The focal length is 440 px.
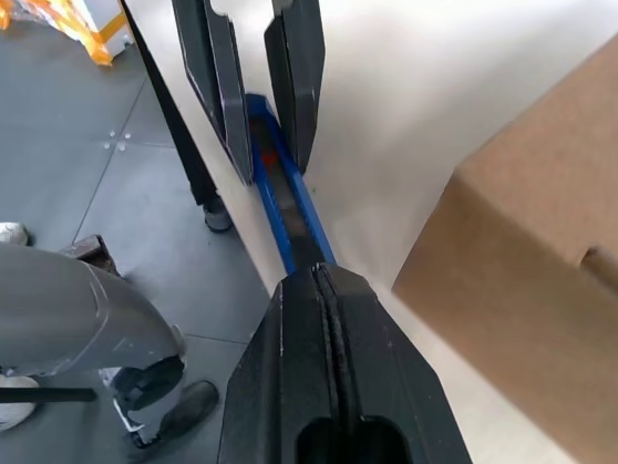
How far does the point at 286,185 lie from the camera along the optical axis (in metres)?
0.15

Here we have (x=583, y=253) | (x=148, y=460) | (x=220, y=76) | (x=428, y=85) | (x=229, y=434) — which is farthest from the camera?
(x=148, y=460)

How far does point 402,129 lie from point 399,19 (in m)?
0.08

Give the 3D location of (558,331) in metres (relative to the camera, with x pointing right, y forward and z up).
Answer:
(0.053, 0.095, -0.021)

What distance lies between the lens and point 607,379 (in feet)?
0.31

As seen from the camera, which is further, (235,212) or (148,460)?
(148,460)

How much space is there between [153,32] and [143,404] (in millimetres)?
412

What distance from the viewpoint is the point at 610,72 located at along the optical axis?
4.37 inches

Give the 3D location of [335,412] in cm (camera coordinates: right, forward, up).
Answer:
(0.3, 5.9, -2.4)

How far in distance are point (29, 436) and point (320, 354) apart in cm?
89.1

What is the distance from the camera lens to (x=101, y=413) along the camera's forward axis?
0.74m

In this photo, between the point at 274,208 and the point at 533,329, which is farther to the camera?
the point at 274,208

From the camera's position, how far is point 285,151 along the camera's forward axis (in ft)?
0.51

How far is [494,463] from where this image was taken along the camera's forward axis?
0.413ft

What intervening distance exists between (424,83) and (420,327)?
0.12 metres

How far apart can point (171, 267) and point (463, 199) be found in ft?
2.75

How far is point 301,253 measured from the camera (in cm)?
13.3

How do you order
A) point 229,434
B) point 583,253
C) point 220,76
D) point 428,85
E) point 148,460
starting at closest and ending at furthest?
1. point 229,434
2. point 583,253
3. point 220,76
4. point 428,85
5. point 148,460

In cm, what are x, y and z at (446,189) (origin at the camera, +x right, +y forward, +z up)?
(2.9, 9.5, 0.9)

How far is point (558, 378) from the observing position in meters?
0.11

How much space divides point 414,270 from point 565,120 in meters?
0.06

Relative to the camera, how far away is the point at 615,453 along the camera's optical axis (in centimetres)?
11.1
